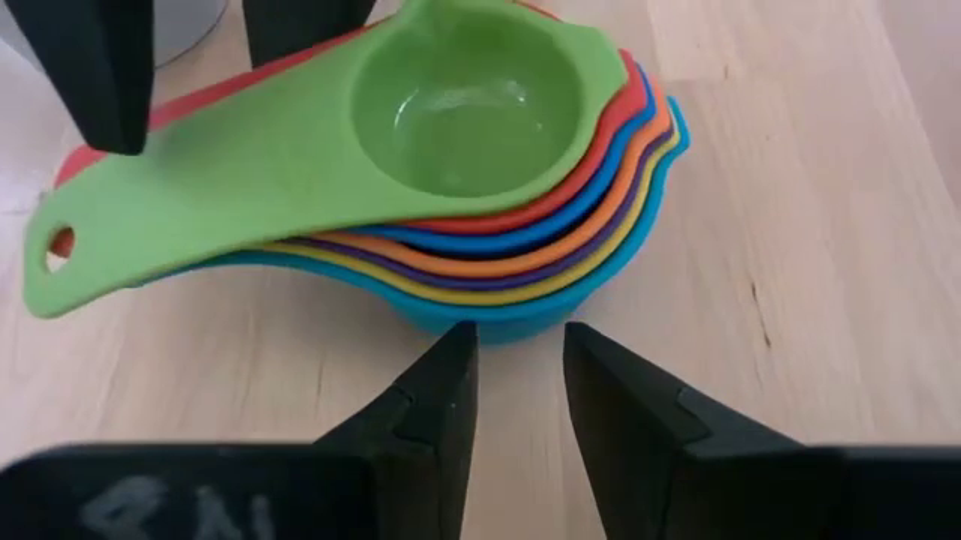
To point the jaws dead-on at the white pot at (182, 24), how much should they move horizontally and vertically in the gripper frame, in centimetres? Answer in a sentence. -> The alignment correction needed for the white pot at (182, 24) in the tool frame is 13.0 centimetres to the left and 8.0 centimetres up.
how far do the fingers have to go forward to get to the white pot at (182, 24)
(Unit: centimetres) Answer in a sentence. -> Projected onto the approach axis, the distance from the fingertips to the white pot at (182, 24) comes to 11.7 centimetres.
